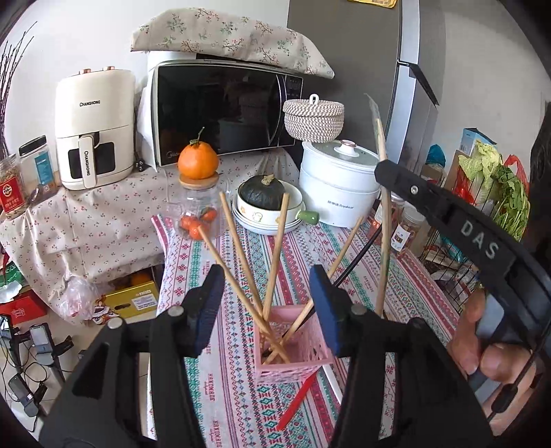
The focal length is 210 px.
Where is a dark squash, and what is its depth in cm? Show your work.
Position in the image: (262, 192)
Edge pixels: (257, 207), (265, 175)
Apparent span = sqrt((265 - 257)**2 + (207 - 175)**2) = 33 px
Real span ~ 7.1 cm
Depth = focal length * real span / apparent span = 210 * 7.1 / 33 = 45.2 cm
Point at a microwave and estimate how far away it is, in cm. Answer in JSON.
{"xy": [236, 100], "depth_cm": 48.5}
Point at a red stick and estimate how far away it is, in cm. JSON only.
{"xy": [307, 385], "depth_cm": 21.1}
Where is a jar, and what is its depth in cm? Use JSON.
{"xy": [412, 220], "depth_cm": 38.8}
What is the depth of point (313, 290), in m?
0.108
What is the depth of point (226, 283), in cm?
35.3
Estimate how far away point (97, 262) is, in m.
0.420
